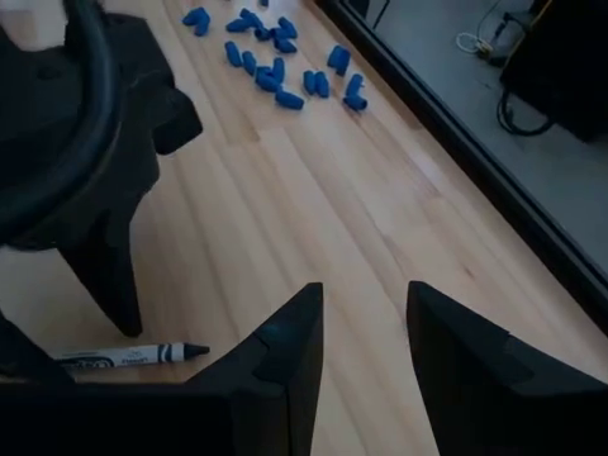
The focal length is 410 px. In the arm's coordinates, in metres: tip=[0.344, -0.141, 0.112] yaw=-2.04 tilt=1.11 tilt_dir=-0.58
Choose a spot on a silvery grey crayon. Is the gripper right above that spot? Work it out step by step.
Silvery grey crayon: at (161, 354)
Where the gripper would land: (293, 433)
Gap right in the picture ~ -0.067 m
Gap up in the picture ~ 0.031 m
Picture right, in the arm's axes = (cos(yaw), sin(yaw)) = (cos(-2.04), sin(-2.04)) = (-0.452, -0.892)
Picture up, in the arm's axes = (-sin(yaw), cos(yaw)) = (0.892, -0.452)
Move = gap right * picture right + gap up * picture up = -0.067 * (-0.452, -0.892) + 0.031 * (0.892, -0.452) = (0.058, 0.046) m
Target = tip + move = (0.344, -0.141) + (0.058, 0.046) = (0.402, -0.095) m
Length of the move = sqrt(0.058**2 + 0.046**2) = 0.074 m
Lined up (within 0.02 m)? 0.074 >= 0.02, so no
